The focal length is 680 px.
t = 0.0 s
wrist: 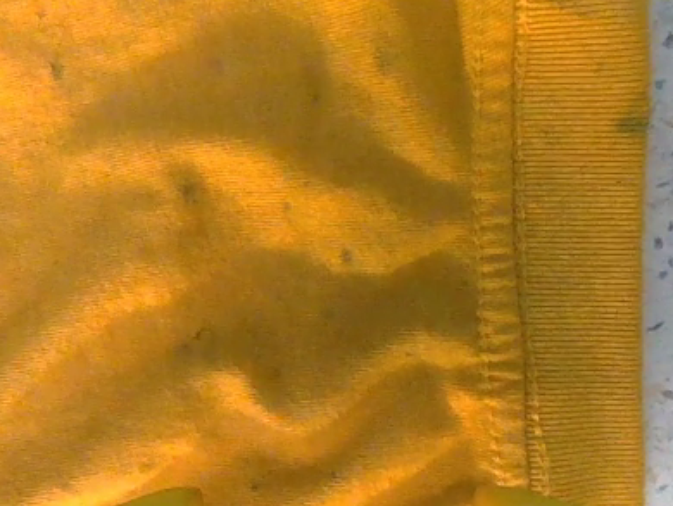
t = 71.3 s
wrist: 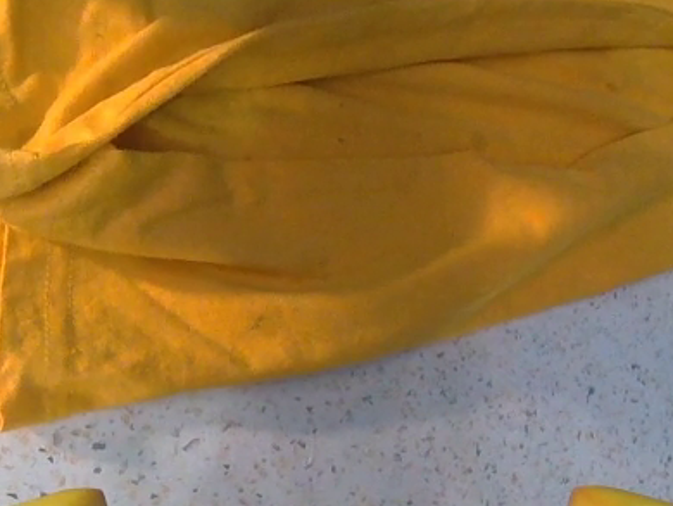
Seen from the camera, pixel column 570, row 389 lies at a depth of 300 mm.
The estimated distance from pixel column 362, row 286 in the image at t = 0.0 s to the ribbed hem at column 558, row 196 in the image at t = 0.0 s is 38 mm.
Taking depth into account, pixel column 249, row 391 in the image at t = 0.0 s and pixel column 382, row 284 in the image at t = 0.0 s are 33 mm apart.
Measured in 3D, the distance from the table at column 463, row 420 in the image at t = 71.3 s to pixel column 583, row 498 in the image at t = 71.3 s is 190 mm.
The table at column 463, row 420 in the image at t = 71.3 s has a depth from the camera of 272 mm.
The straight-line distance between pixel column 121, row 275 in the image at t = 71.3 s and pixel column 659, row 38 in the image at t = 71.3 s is 298 mm.
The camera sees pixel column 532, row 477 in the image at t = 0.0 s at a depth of 114 mm.
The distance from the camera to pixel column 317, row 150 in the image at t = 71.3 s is 257 mm.
